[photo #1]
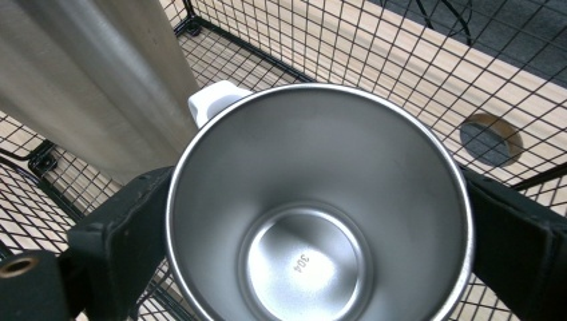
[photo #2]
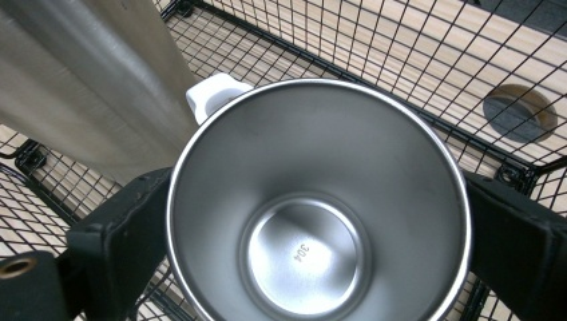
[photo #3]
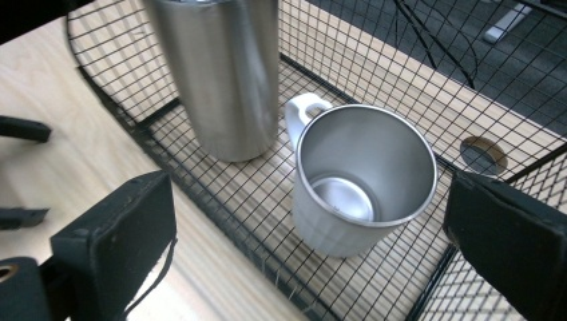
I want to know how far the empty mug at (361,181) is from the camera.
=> 25.5 cm
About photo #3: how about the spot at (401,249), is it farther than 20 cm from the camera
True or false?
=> true
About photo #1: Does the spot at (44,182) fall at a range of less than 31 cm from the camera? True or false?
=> true
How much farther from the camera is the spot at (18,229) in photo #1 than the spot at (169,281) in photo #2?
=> 3.6 cm
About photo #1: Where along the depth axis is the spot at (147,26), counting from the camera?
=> 12.2 cm
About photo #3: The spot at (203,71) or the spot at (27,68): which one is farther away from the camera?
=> the spot at (27,68)
